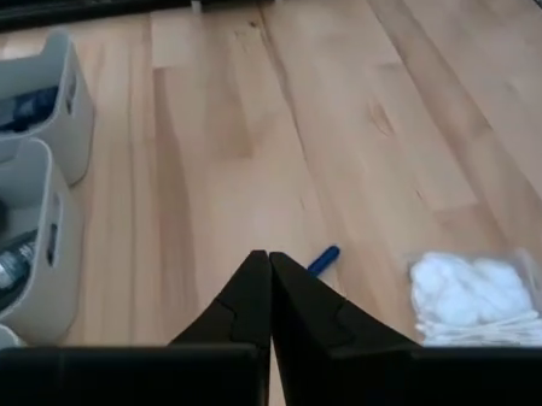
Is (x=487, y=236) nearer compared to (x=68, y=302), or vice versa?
(x=68, y=302)

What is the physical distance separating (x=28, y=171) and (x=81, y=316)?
122 millimetres

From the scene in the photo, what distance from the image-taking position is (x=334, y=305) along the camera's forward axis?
73 millimetres

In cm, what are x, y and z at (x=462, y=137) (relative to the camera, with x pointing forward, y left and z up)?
(38.7, -18.0, 6.2)

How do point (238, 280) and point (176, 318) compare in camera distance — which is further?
point (176, 318)

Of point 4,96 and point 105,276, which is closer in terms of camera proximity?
point 105,276

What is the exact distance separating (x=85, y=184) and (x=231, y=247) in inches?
6.05

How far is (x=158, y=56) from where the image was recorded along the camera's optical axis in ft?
1.480

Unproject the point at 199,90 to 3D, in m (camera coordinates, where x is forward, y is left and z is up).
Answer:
(0.420, 0.078, 0.122)

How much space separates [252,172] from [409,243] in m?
0.146

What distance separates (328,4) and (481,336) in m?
0.424

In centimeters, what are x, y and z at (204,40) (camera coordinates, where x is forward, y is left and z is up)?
(46.7, 8.1, 19.7)

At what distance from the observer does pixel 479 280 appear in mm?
283

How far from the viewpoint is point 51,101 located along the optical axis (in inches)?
14.47

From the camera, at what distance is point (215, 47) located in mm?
460

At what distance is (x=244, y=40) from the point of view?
46.7 cm

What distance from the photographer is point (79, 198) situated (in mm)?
341

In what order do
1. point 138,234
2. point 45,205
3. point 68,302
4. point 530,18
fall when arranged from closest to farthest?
point 45,205, point 68,302, point 138,234, point 530,18

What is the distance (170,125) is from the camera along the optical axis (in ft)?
1.284

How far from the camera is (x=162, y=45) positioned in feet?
1.517

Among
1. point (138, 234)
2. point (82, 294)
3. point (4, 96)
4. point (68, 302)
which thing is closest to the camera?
point (68, 302)

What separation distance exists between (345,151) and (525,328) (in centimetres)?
19.5

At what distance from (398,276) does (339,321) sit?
10.17 inches
